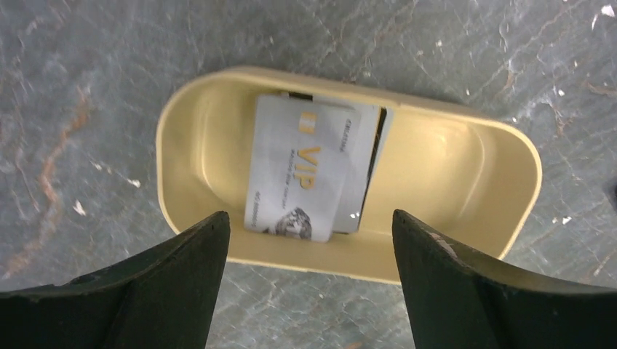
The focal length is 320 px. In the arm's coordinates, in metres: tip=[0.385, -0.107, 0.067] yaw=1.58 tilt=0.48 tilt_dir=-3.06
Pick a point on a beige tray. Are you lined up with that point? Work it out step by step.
Beige tray: pixel (457, 174)
Where the gripper would land: (312, 181)
Gap right in the picture ≈ 0.091 m
Gap up in the picture ≈ -0.001 m
Picture right, in the arm's axes = (cos(yaw), sin(yaw)) = (cos(1.58), sin(1.58)) = (-0.009, 1.000)
Picture up, in the arm's axes = (-sin(yaw), cos(yaw)) = (-1.000, -0.009)
Move = gap right · picture right + gap up · picture up = 0.091 · (-0.009, 1.000) + (-0.001) · (-1.000, -0.009) = (0.000, 0.091) m
New position = tip + move = (0.385, -0.107) + (0.000, 0.091) = (0.385, -0.016) m
Length of the move = √(0.000² + 0.091²) = 0.091 m
Lined up (within 0.02 m)? 0.091 ≥ 0.02, so no
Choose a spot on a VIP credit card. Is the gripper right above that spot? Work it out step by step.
VIP credit card: pixel (305, 130)
Where the gripper would land: (312, 181)
Gap right in the picture ≈ -0.003 m
Gap up in the picture ≈ 0.031 m
Picture right, in the arm's axes = (cos(yaw), sin(yaw)) = (cos(1.58), sin(1.58)) = (-0.009, 1.000)
Picture up, in the arm's axes = (-sin(yaw), cos(yaw)) = (-1.000, -0.009)
Move = gap right · picture right + gap up · picture up = -0.003 · (-0.009, 1.000) + 0.031 · (-1.000, -0.009) = (-0.031, -0.003) m
New position = tip + move = (0.385, -0.107) + (-0.031, -0.003) = (0.354, -0.110) m
Length of the move = √((-0.031)² + (-0.003)²) = 0.031 m
Lined up (within 0.02 m)? 0.031 ≥ 0.02, so no
